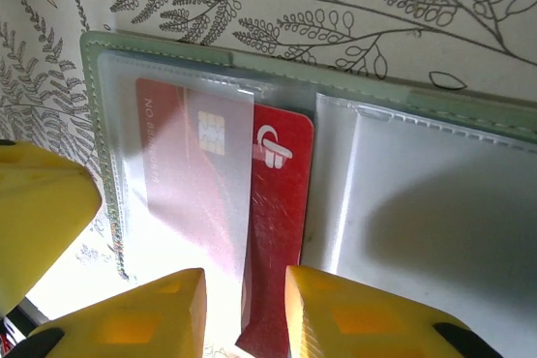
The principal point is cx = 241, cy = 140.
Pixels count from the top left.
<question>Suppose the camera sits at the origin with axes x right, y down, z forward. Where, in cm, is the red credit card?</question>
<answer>(0.9, 2.2, 9.6)</answer>
